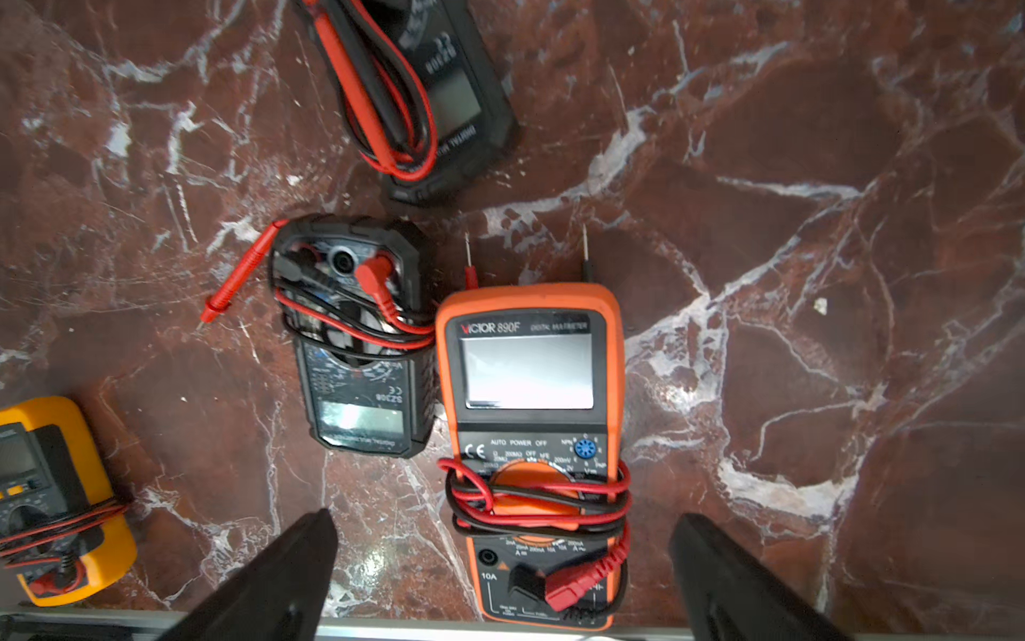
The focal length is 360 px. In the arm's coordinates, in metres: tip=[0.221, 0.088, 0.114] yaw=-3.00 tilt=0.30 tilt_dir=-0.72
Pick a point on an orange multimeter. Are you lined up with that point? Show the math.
Orange multimeter: pixel (527, 388)
Where the gripper would land: (532, 407)
Gap right in the image ~ -0.002 m
Gap up in the image ~ 0.008 m
Image right, in the arm's axes = (cos(yaw), sin(yaw)) = (cos(-3.00), sin(-3.00)) = (-0.990, -0.141)
Image up, in the arm's axes = (-sin(yaw), cos(yaw)) = (0.141, -0.990)
Move = gap right * image right + gap up * image up = -0.002 * (-0.990, -0.141) + 0.008 * (0.141, -0.990) = (0.003, -0.008) m
New position = tip + move = (0.221, 0.088) + (0.003, -0.008) = (0.224, 0.080) m
Distance to move = sqrt(0.003**2 + (-0.008)**2) = 0.009 m
Lined up (within 0.02 m)? 0.009 < 0.02, so yes
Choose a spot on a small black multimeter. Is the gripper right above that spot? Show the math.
Small black multimeter: pixel (360, 354)
Where the gripper would land: (532, 407)
Gap right in the image ~ -0.080 m
Gap up in the image ~ 0.019 m
Image right, in the arm's axes = (cos(yaw), sin(yaw)) = (cos(-3.00), sin(-3.00)) = (-0.990, -0.141)
Image up, in the arm's axes = (-sin(yaw), cos(yaw)) = (0.141, -0.990)
Move = gap right * image right + gap up * image up = -0.080 * (-0.990, -0.141) + 0.019 * (0.141, -0.990) = (0.082, -0.008) m
New position = tip + move = (0.221, 0.088) + (0.082, -0.008) = (0.303, 0.080) m
Distance to move = sqrt(0.082**2 + (-0.008)**2) = 0.082 m
Lined up (within 0.02 m)? 0.082 >= 0.02, so no
